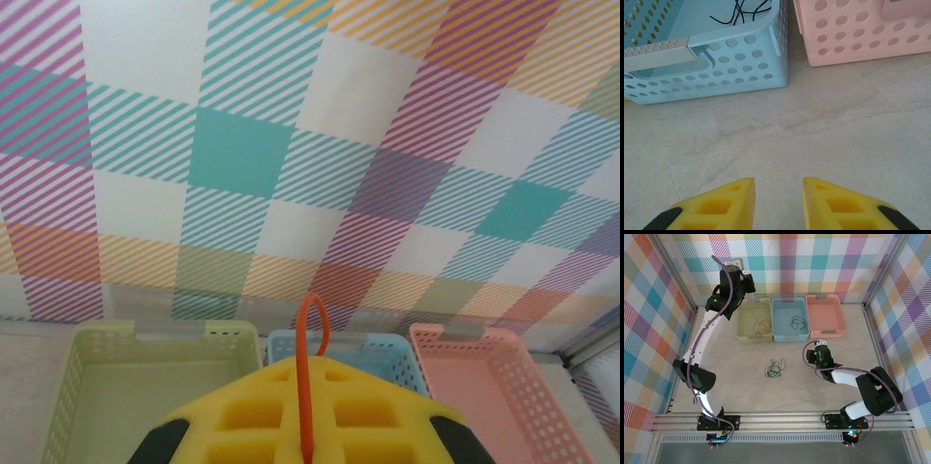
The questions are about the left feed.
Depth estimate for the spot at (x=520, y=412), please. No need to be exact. 589 mm
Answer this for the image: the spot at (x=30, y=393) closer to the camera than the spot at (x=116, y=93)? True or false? false
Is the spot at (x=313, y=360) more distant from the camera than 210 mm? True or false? false
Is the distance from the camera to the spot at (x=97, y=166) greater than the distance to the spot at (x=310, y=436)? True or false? true
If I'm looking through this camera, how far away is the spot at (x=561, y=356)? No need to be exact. 769 mm
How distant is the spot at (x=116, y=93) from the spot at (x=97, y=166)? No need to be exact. 79 mm
